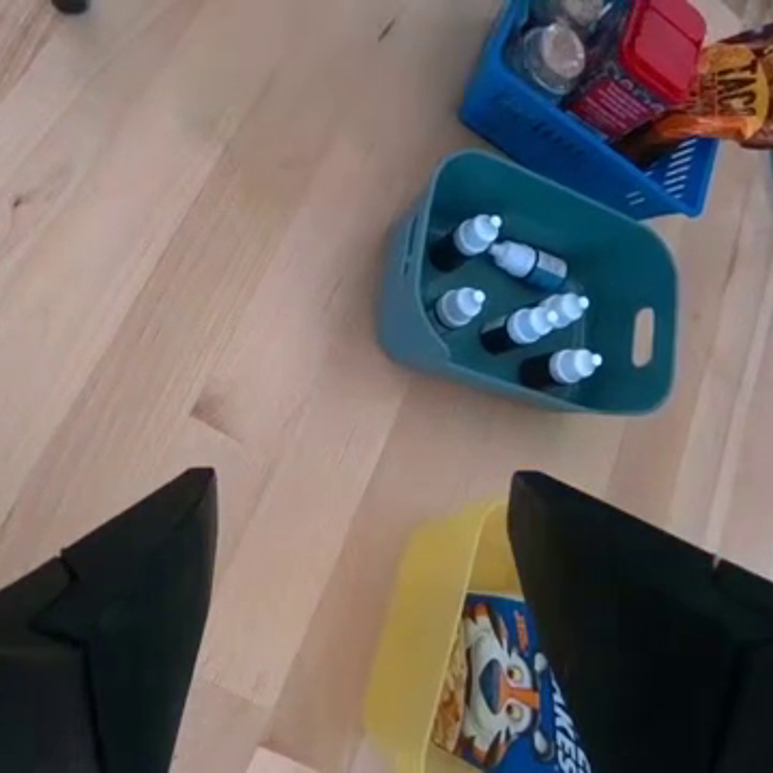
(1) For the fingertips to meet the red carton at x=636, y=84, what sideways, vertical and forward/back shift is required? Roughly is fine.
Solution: right by 161 mm, up by 74 mm and forward by 298 mm
